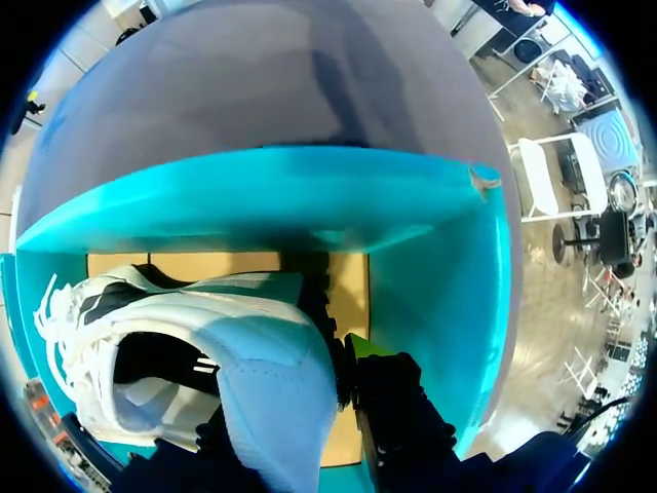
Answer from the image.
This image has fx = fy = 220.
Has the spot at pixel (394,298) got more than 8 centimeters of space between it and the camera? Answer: Yes.
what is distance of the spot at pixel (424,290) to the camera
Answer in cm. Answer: Approximately 9.0 centimeters.
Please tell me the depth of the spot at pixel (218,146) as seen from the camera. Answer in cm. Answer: It's roughly 17.7 centimeters from the lens.
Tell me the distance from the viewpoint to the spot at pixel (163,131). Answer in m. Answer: Roughly 0.171 meters from the viewpoint.
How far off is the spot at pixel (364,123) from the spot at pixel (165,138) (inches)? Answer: Roughly 8.8 inches in a straight line.
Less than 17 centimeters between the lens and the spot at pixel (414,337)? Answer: Yes.
